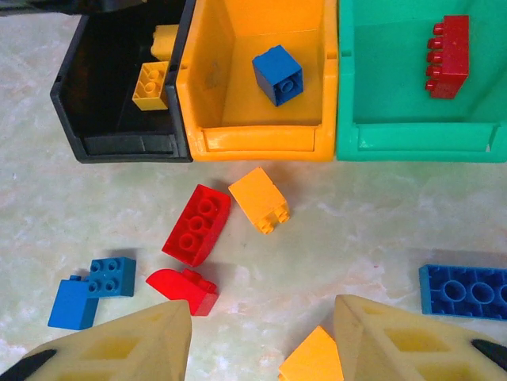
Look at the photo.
**Question:** If you cropped rows off the top of the photo one at a time, which of the flat blue brick at pixel 463,293 or the small yellow-orange plastic brick at pixel 313,361 would disappear first?
**Answer:** the flat blue brick

**Question:** Which horizontal direction in the camera image points from the flat blue brick at pixel 463,293 toward the small yellow-orange plastic brick at pixel 313,361: right or left?
**Answer:** left

**Question:** In the camera image, if the gripper moves a little to the left, is it moving toward or away from the flat blue brick at pixel 463,293?
**Answer:** away from

